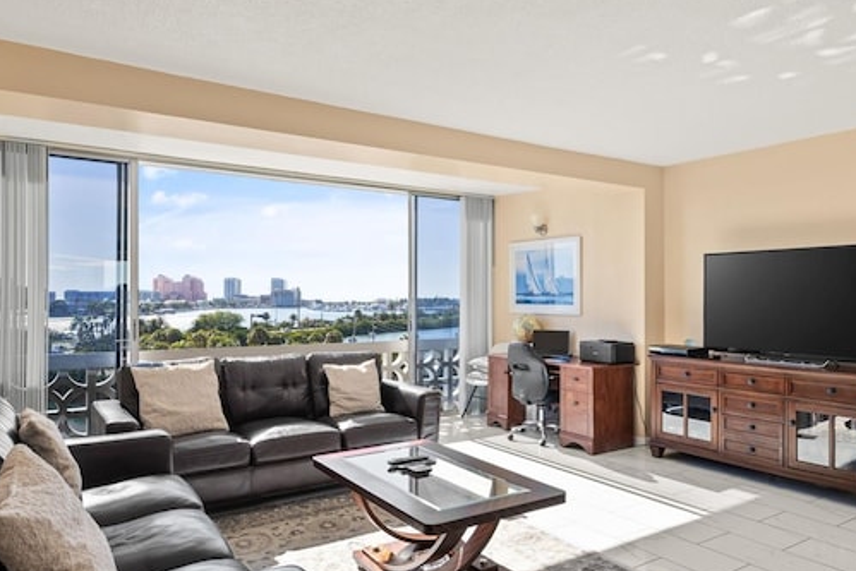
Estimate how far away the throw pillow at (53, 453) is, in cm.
254.3
